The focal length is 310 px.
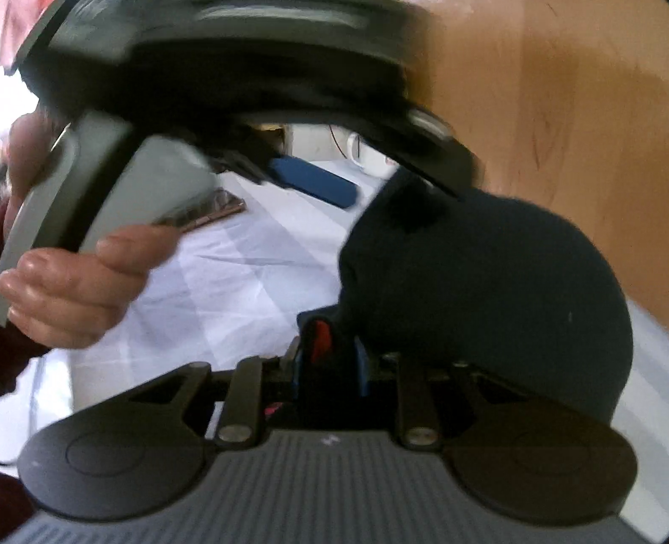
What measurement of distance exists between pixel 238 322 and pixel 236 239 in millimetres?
129

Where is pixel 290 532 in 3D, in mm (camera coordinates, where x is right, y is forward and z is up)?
(-6, 34, -38)

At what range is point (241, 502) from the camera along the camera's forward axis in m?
0.039

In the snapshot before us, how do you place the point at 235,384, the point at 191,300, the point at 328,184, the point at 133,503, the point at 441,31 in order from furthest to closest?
1. the point at 441,31
2. the point at 191,300
3. the point at 328,184
4. the point at 235,384
5. the point at 133,503

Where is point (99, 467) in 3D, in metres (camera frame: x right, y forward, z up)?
(-0.044, 0.038, -0.036)

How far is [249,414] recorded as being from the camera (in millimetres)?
64

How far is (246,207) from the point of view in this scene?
1.310ft

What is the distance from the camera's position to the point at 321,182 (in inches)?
6.61

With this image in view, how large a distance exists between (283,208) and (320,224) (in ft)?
0.211

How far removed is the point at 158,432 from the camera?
5.2cm

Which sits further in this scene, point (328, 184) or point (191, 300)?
point (191, 300)

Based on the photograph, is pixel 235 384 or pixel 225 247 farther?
pixel 225 247

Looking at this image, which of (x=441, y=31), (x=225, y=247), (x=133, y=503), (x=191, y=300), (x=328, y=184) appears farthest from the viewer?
(x=441, y=31)

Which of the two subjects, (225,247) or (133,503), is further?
(225,247)

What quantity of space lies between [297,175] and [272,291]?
0.121 meters

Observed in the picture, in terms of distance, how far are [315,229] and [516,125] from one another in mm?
350

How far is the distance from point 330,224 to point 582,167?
0.365 metres

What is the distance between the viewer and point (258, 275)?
278 mm

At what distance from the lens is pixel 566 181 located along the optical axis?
350mm

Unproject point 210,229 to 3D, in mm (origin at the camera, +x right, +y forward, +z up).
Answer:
(-146, 350, 50)

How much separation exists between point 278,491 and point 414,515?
0.073ft

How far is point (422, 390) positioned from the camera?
7.4 cm

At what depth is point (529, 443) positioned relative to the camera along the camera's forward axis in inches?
1.86
